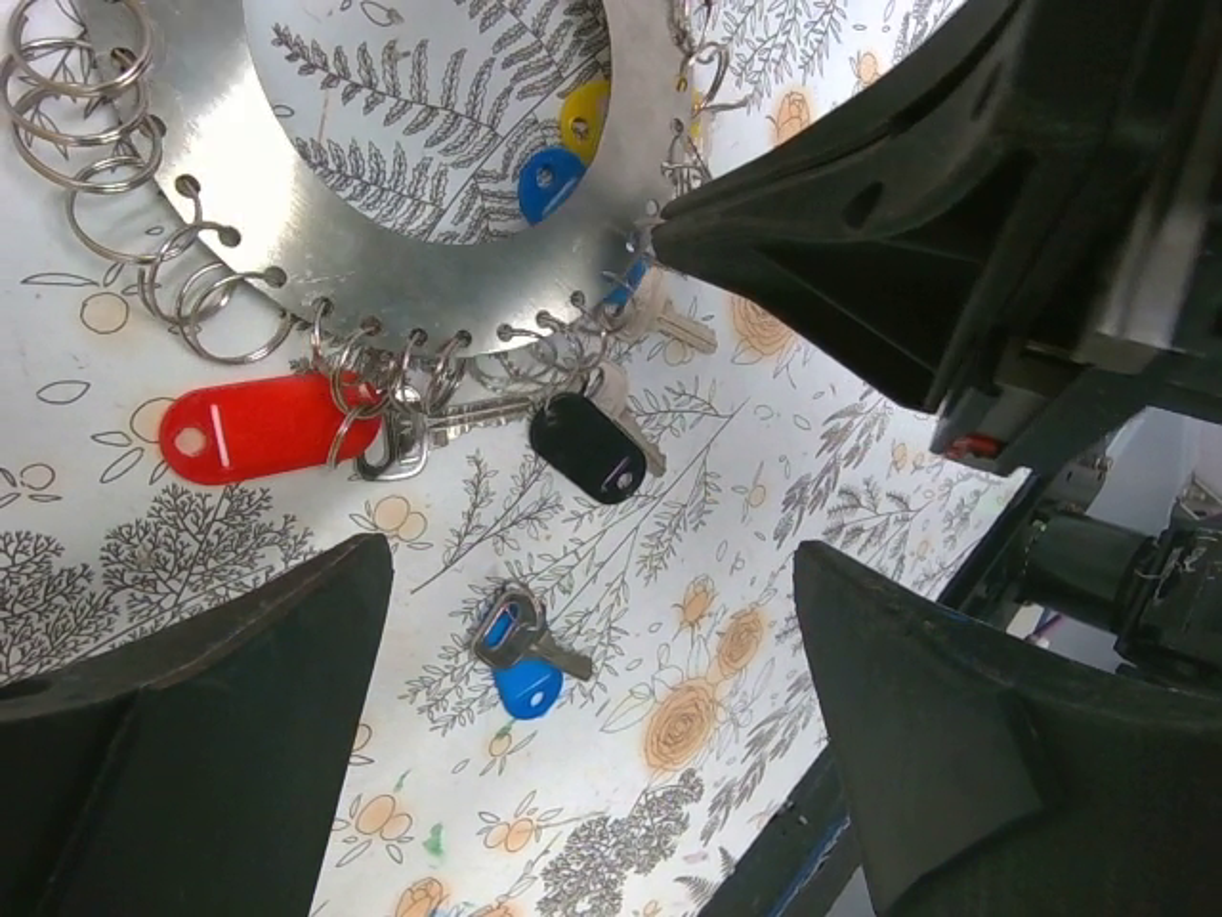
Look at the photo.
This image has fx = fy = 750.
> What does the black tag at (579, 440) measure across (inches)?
0.9 in.
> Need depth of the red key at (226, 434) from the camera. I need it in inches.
6.6 in.
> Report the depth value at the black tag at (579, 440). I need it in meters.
0.227 m.
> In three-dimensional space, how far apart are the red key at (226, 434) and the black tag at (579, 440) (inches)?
3.9 in.
